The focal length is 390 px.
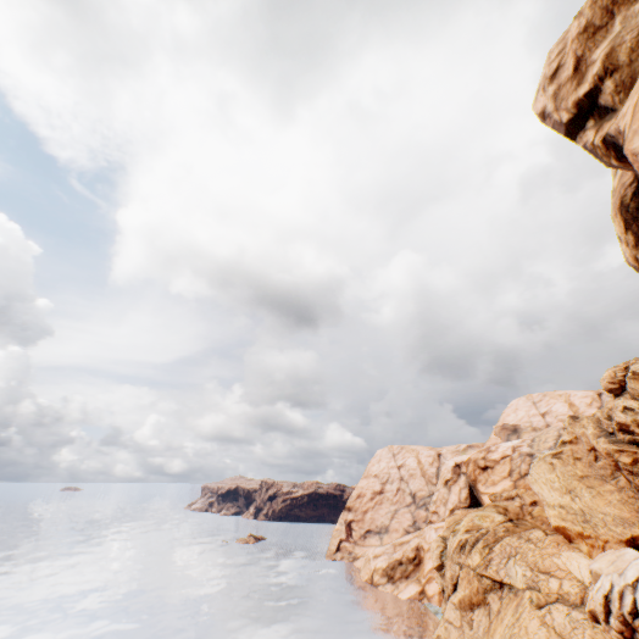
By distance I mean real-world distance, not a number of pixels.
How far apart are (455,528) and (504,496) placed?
11.2 meters

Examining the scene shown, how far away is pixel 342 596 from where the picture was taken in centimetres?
6394

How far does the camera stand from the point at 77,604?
5734 cm

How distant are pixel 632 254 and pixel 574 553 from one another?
54102 millimetres

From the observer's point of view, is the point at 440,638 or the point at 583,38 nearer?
the point at 583,38

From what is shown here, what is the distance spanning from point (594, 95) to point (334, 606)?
7217cm

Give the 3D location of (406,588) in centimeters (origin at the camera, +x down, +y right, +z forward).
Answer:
(4735, 1516, 6555)

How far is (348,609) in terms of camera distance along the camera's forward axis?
5838 centimetres

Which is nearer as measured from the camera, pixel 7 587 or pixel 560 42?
pixel 560 42

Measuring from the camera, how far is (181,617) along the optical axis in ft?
175

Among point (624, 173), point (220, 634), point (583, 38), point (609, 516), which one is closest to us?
point (583, 38)

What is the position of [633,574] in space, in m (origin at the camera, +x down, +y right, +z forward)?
(23.60, 28.73, 34.98)

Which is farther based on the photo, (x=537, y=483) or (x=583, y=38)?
(x=537, y=483)

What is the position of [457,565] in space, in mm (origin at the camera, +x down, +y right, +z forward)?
(35350, 19685, 53925)

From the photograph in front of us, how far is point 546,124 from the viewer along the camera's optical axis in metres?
9.29

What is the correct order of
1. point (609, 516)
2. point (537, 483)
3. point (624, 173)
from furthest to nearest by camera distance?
point (537, 483) → point (609, 516) → point (624, 173)

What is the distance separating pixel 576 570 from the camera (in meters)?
45.0

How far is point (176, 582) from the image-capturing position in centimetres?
6955

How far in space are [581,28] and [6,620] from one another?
8061 cm

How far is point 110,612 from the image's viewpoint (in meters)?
54.3

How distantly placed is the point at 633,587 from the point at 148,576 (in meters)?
78.1

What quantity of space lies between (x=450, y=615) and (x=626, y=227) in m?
58.9

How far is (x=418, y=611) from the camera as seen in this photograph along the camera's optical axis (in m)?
58.2
